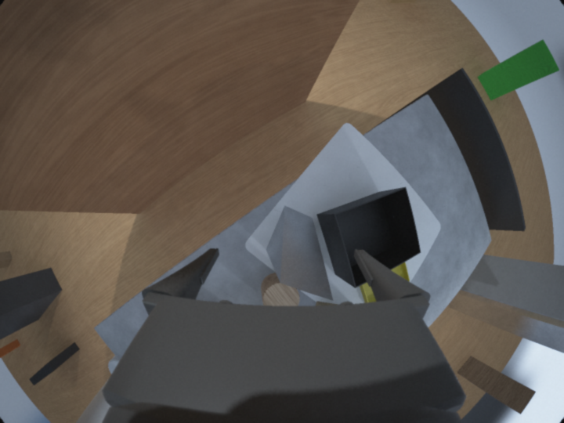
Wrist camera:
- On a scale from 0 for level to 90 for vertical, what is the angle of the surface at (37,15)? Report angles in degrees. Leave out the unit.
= 90
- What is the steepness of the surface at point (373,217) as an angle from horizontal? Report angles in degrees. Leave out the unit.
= 0
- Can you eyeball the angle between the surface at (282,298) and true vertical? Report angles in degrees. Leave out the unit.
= 90
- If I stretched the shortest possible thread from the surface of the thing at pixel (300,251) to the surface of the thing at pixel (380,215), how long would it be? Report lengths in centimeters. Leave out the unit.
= 1.0
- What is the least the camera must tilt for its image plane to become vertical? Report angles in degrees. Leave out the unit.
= 82
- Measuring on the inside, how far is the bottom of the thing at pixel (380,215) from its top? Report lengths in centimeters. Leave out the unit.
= 8.9
